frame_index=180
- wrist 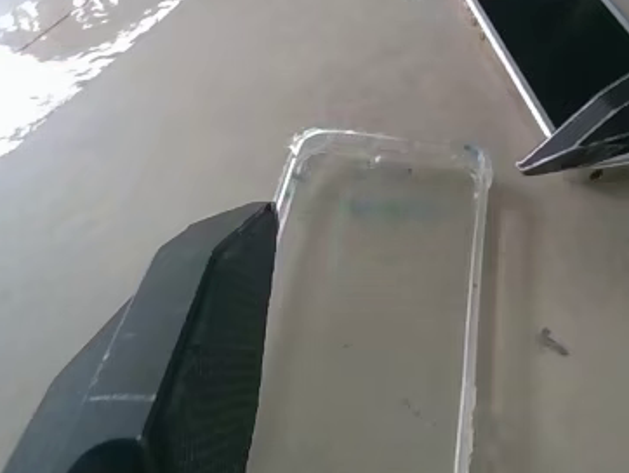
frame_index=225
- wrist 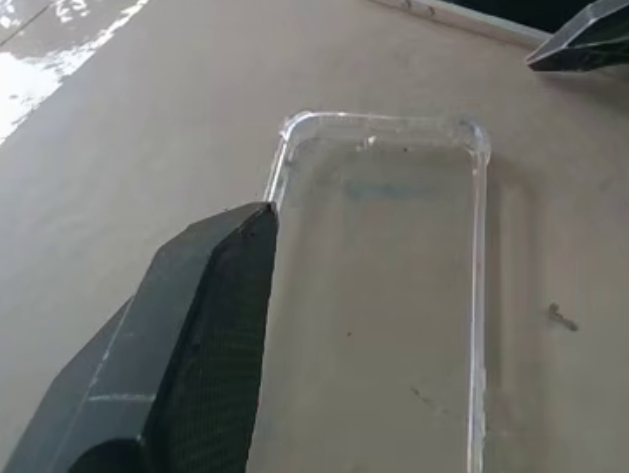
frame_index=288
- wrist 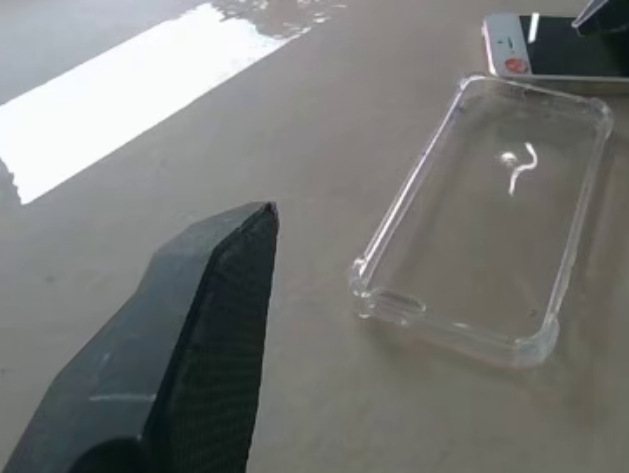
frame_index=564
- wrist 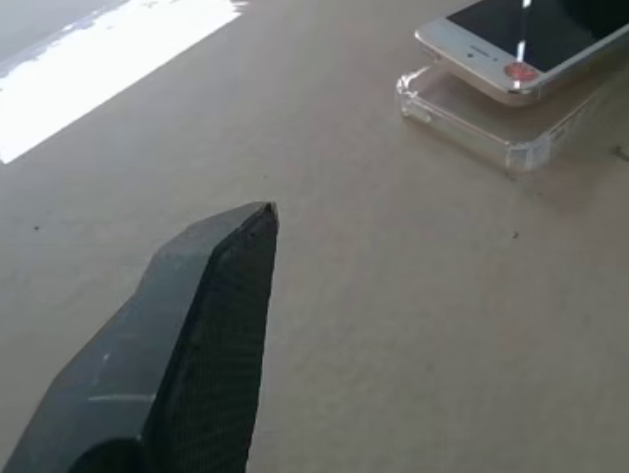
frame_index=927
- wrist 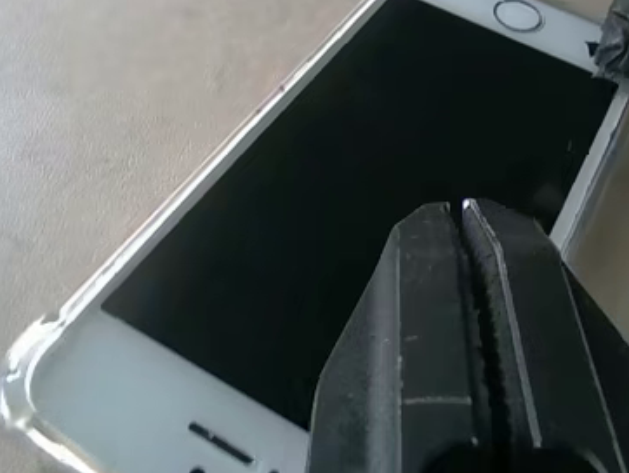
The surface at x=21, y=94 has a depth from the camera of 5 inches.
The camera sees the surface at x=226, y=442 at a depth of 4 inches.
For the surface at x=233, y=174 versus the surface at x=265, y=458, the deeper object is the surface at x=233, y=174.
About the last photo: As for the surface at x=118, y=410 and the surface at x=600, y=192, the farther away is the surface at x=600, y=192.
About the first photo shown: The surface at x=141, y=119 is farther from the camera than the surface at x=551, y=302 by 2 inches.
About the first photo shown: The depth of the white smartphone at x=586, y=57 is 9 inches.
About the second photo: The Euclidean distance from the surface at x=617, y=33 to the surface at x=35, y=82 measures 7 inches.
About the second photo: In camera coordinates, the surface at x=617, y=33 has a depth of 8 inches.
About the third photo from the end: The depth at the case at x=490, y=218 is 9 inches.
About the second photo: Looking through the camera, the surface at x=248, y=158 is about 8 inches away.
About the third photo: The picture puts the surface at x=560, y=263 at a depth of 8 inches.
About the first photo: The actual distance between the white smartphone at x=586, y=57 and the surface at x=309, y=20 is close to 4 inches.
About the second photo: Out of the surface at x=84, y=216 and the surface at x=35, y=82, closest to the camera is the surface at x=84, y=216.
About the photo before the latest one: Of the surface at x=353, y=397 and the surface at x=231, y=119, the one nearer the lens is the surface at x=353, y=397.
